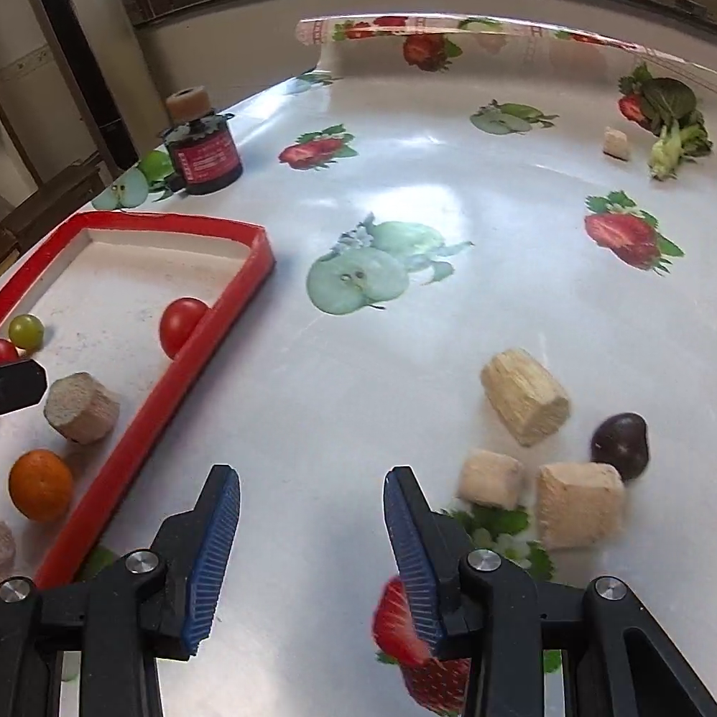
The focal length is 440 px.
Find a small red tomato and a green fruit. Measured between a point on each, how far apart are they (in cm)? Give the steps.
Small red tomato: pixel (182, 315), depth ~ 22.1 cm
Green fruit: pixel (27, 331), depth ~ 26.4 cm
Difference in the image plane ~ 13.1 cm
Depth difference = 26.4 - 22.1 = 4.3 cm
Straight-line distance = sqrt(difference in the image plane**2 + depth difference**2) = sqrt(13.1**2 + 4.3**2) = 13.8 cm
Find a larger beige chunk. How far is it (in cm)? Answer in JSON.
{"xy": [521, 389], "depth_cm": 15.9}
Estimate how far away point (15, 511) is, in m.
0.199
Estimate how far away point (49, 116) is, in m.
1.589
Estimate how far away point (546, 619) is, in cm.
6.4
